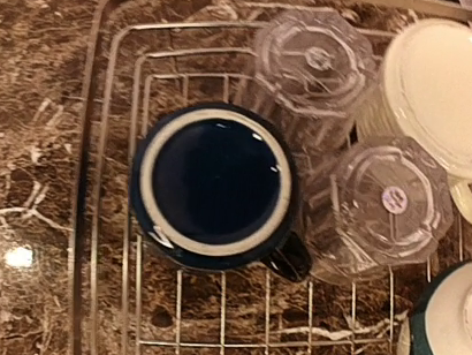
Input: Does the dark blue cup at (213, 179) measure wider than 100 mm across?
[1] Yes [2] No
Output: 2
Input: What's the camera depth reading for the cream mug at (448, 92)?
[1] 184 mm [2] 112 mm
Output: 1
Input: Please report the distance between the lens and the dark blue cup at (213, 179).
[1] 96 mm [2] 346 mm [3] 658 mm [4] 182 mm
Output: 4
